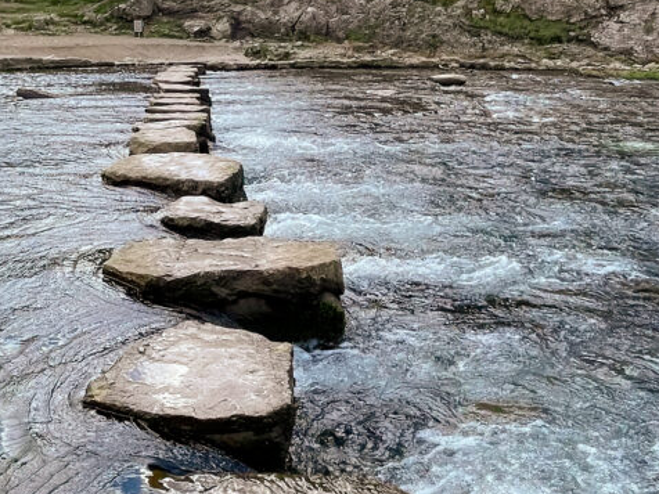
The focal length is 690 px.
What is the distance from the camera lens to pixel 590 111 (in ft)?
69.2

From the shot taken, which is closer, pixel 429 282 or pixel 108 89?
pixel 429 282

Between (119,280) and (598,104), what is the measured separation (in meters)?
19.4

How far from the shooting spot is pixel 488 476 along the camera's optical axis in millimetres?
5124

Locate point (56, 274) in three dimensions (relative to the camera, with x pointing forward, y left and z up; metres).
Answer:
(7.02, 2.90, -0.29)

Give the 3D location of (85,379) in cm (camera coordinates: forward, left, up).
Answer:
(516, 186, -99)

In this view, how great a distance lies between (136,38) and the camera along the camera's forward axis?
41.5 m

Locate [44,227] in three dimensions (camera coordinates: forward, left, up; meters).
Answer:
(8.41, 3.64, 0.25)

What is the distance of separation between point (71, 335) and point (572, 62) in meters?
31.8

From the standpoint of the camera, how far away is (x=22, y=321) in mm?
6001

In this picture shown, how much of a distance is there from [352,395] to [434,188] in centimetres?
687

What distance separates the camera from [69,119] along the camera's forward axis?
17246mm

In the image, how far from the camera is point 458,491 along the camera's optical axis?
495cm

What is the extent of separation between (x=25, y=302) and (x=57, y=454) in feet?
8.26

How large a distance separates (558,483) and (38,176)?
358 inches

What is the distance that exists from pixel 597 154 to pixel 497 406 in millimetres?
10859

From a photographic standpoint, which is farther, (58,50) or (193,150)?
(58,50)

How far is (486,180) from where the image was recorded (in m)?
12.9

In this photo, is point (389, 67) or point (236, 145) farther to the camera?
point (389, 67)

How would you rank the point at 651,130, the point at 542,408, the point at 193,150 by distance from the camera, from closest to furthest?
1. the point at 542,408
2. the point at 193,150
3. the point at 651,130

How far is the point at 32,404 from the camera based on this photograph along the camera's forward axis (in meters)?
4.81

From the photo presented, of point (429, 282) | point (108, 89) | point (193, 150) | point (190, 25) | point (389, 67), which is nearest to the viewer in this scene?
point (429, 282)

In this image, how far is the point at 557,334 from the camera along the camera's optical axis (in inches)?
286
